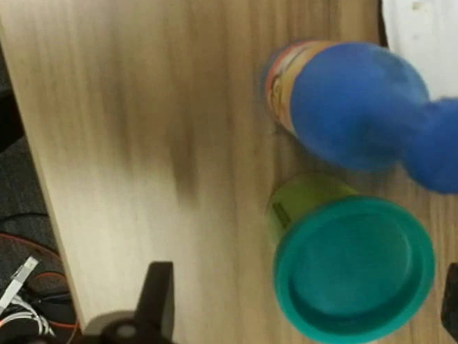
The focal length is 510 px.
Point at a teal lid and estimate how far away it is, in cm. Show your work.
Pixel: (355, 254)
Edges: (281, 306), (426, 234)
Span in pixels = √((426 − 281)² + (306 − 234)²) = 162 px
Physical span ≈ 5.0 cm
Depth = focal length × physical span ÷ span in pixels = 510 × 5.0 ÷ 162 = 15.7 cm
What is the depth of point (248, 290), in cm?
22.0
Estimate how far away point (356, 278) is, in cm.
16.6
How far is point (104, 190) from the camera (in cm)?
20.1
